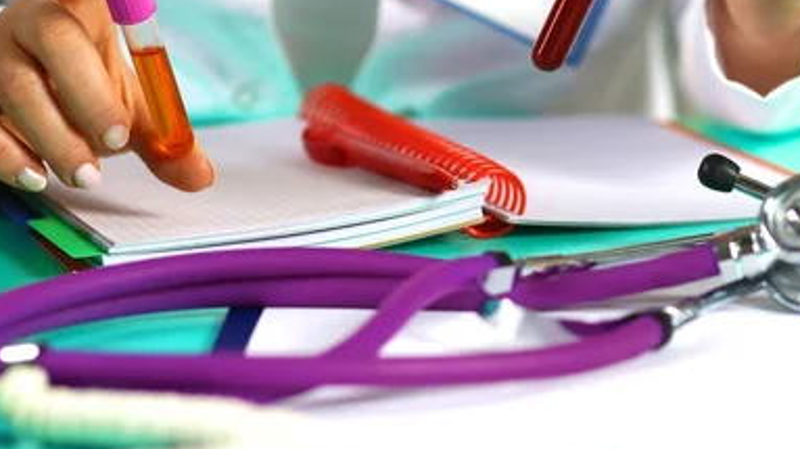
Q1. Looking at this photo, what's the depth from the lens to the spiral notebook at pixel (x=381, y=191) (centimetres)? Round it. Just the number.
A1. 103

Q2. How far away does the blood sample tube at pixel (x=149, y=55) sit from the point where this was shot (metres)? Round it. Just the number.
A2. 0.99

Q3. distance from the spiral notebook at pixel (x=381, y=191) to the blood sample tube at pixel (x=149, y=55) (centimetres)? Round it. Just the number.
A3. 11

